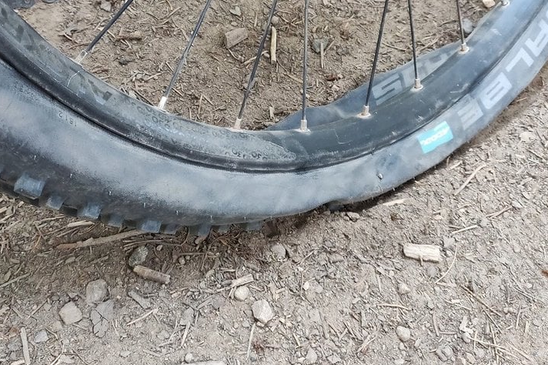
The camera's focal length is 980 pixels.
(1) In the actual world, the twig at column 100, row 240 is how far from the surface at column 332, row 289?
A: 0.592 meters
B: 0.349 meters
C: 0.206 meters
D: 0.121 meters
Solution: C
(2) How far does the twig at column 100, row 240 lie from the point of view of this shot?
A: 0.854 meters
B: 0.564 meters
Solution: A
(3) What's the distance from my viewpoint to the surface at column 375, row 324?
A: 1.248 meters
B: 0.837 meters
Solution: B
